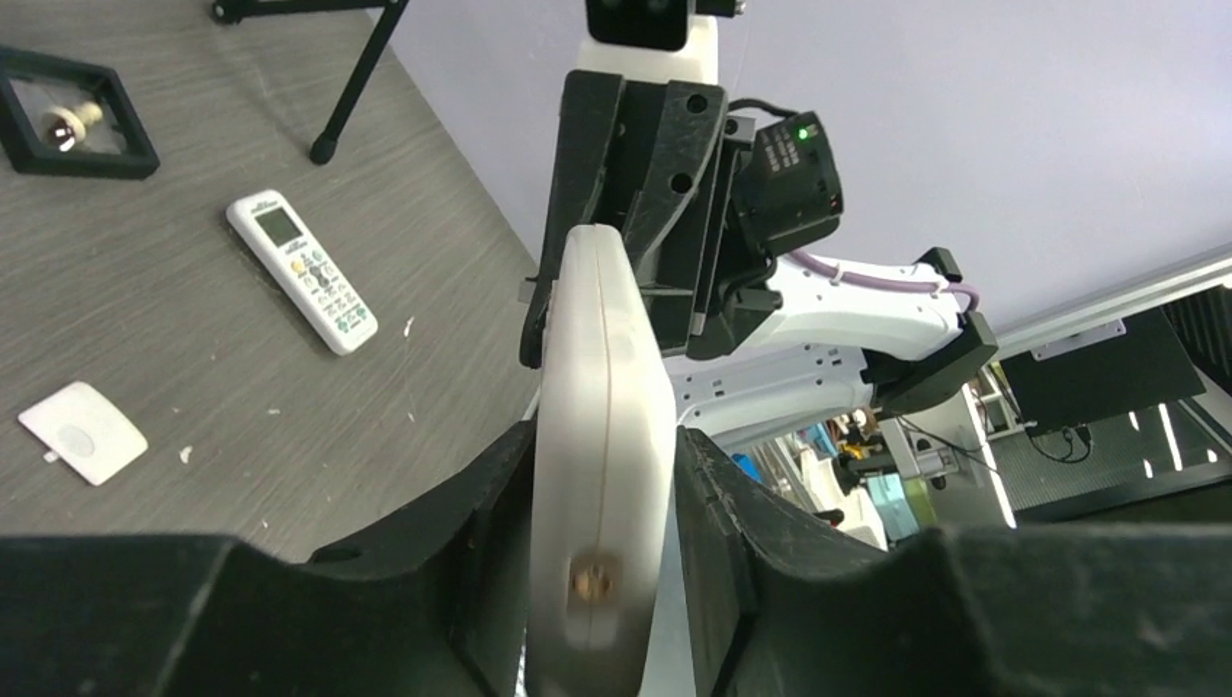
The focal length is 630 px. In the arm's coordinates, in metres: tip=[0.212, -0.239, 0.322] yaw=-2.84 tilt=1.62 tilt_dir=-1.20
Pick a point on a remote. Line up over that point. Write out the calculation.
Remote: pixel (263, 217)
Where the gripper would land: (35, 682)
Offset right in the picture ≈ -0.038 m (measured parallel to the ground, though from here the point appears right of the landing spot)
Offset up in the picture ≈ 0.300 m
Picture right, in the arm's axes = (cos(yaw), sin(yaw)) = (cos(-2.84), sin(-2.84)) = (-0.955, -0.297)
Picture up, in the arm's axes = (-sin(yaw), cos(yaw)) = (0.297, -0.955)
Move = offset right * picture right + offset up * picture up = -0.038 * (-0.955, -0.297) + 0.300 * (0.297, -0.955) = (0.125, -0.275) m
Goal = tip + move = (0.212, -0.239) + (0.125, -0.275) = (0.337, -0.514) m
Distance to move = sqrt(0.125^2 + (-0.275)^2) = 0.302 m
Already lined up (within 0.02 m)? 0.302 >= 0.02, so no
